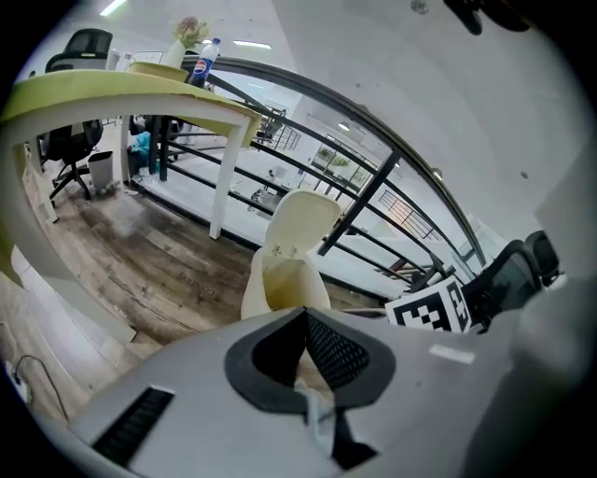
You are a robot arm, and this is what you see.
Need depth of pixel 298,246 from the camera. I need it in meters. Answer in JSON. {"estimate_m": 0.48}
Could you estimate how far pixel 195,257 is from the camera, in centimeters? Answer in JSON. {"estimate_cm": 69}
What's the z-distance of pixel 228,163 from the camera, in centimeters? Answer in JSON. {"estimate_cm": 57}
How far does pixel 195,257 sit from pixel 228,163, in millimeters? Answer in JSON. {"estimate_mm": 540}
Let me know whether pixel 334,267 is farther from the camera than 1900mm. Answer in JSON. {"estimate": false}
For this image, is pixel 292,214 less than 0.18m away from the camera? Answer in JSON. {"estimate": false}
